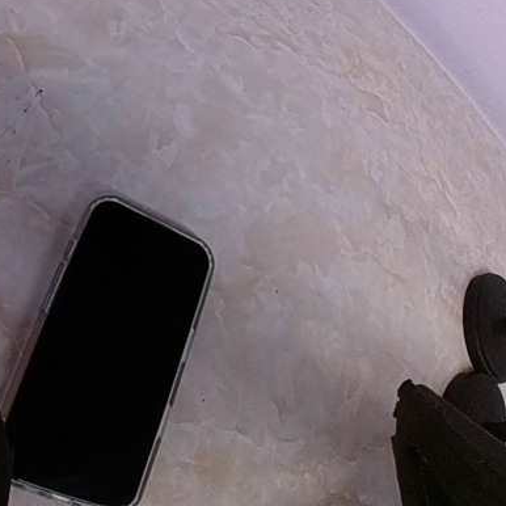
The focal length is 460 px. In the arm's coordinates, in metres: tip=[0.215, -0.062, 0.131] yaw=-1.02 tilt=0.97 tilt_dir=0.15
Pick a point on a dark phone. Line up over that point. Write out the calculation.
Dark phone: at (93, 395)
Where the gripper would land: (70, 398)
Gap right in the image ~ 0.010 m
Gap up in the image ~ 0.002 m
Image right, in the arm's axes = (cos(yaw), sin(yaw)) = (cos(-1.02), sin(-1.02)) = (0.523, -0.852)
Image up, in the arm's axes = (-sin(yaw), cos(yaw)) = (0.852, 0.523)
Move = gap right * image right + gap up * image up = 0.010 * (0.523, -0.852) + 0.002 * (0.852, 0.523) = (0.007, -0.007) m
Target = tip + move = (0.215, -0.062) + (0.007, -0.007) = (0.222, -0.069) m
Distance to move = sqrt(0.007**2 + (-0.007)**2) = 0.010 m
Lined up before the move (within 0.02 m)? 0.010 < 0.02, so yes
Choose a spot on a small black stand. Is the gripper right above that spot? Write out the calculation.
Small black stand: at (496, 323)
Where the gripper would land: (70, 398)
Gap right in the image ~ 0.385 m
Gap up in the image ~ 0.035 m
Image right, in the arm's axes = (cos(yaw), sin(yaw)) = (cos(-1.02), sin(-1.02)) = (0.523, -0.852)
Image up, in the arm's axes = (-sin(yaw), cos(yaw)) = (0.852, 0.523)
Move = gap right * image right + gap up * image up = 0.385 * (0.523, -0.852) + 0.035 * (0.852, 0.523) = (0.231, -0.310) m
Target = tip + move = (0.215, -0.062) + (0.231, -0.310) = (0.446, -0.372) m
Distance to move = sqrt(0.231**2 + (-0.310)**2) = 0.387 m
Lined up (within 0.02 m)? 0.387 >= 0.02, so no
